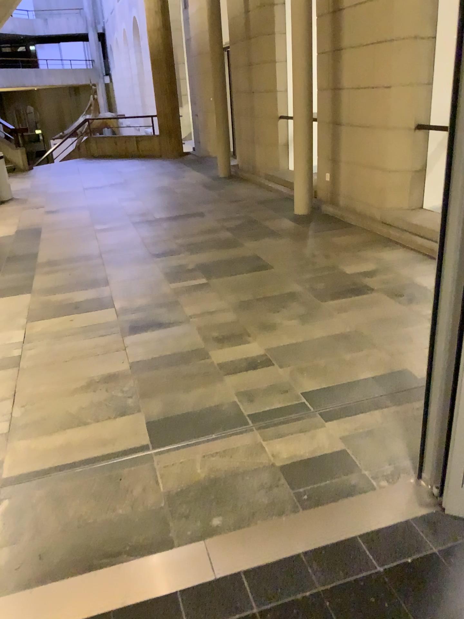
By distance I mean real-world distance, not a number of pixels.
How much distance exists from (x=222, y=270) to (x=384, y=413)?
224 centimetres

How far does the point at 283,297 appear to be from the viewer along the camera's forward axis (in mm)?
3666

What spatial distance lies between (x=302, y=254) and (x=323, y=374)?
2.09 meters

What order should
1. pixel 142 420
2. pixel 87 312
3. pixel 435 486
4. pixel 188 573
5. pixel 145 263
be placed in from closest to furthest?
pixel 188 573 → pixel 435 486 → pixel 142 420 → pixel 87 312 → pixel 145 263

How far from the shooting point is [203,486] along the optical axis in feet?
6.45

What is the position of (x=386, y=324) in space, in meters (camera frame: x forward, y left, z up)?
(3.12, -0.94, -0.13)

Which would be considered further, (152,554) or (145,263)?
(145,263)

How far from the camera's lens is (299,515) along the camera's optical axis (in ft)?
5.89

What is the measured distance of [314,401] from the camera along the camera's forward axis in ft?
8.02

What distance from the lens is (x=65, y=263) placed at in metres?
4.76

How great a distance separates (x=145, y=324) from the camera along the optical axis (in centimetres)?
340

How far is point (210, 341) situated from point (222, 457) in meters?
1.07

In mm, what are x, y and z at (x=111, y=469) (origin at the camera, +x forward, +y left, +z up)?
(2094, 488, -677)

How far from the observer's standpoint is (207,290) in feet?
12.8

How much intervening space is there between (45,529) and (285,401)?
117 centimetres

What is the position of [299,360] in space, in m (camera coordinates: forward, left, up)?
(2.82, -0.38, -0.31)

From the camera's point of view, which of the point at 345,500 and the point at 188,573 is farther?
the point at 345,500

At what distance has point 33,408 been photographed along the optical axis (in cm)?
255

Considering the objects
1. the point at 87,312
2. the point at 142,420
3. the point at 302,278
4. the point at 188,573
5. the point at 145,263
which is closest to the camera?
the point at 188,573

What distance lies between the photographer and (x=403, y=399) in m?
2.42

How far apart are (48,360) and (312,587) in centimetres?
204

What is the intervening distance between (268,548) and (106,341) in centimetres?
186

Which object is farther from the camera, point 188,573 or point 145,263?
point 145,263
